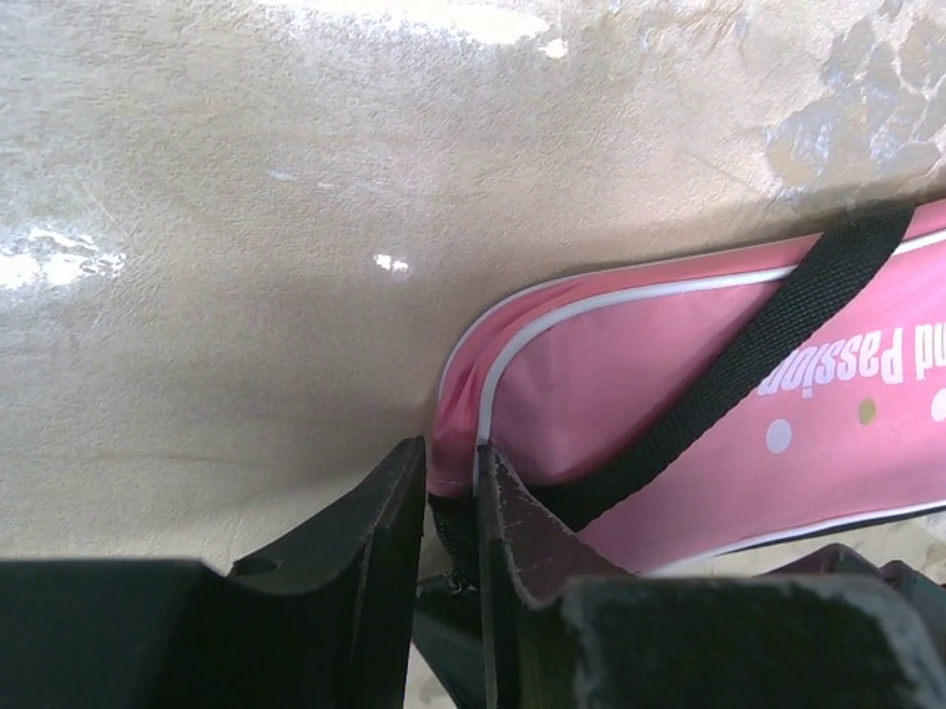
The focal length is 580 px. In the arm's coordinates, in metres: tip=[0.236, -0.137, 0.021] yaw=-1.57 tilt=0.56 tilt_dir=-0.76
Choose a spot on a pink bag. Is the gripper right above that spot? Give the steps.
Pink bag: pixel (569, 377)
Going straight down, the gripper lands at: (446, 448)
Offset right in the picture ≈ 0.036 m
Offset up in the picture ≈ 0.014 m
Picture right, in the arm's axes = (cos(yaw), sin(yaw)) = (cos(-1.57), sin(-1.57)) = (0.001, -1.000)
Picture up, in the arm's axes = (-sin(yaw), cos(yaw)) = (1.000, 0.001)
Move = offset right × picture right + offset up × picture up = 0.036 × (0.001, -1.000) + 0.014 × (1.000, 0.001) = (0.014, -0.036) m
Goal = tip + move = (0.236, -0.137) + (0.014, -0.036) = (0.250, -0.173) m
Length of the move = √(0.014² + (-0.036)²) = 0.039 m
Lined up (within 0.02 m)? 0.039 ≥ 0.02, so no
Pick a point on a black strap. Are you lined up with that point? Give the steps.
Black strap: pixel (849, 254)
Going straight down, the gripper lands at: (446, 448)
Offset right in the picture ≈ 0.123 m
Offset up in the picture ≈ 0.042 m
Picture right, in the arm's axes = (cos(yaw), sin(yaw)) = (cos(-1.57), sin(-1.57)) = (0.001, -1.000)
Picture up, in the arm's axes = (-sin(yaw), cos(yaw)) = (1.000, 0.001)
Move = offset right × picture right + offset up × picture up = 0.123 × (0.001, -1.000) + 0.042 × (1.000, 0.001) = (0.042, -0.123) m
Goal = tip + move = (0.236, -0.137) + (0.042, -0.123) = (0.278, -0.260) m
Length of the move = √(0.042² + (-0.123)²) = 0.130 m
Lined up (within 0.02 m)? 0.130 ≥ 0.02, so no
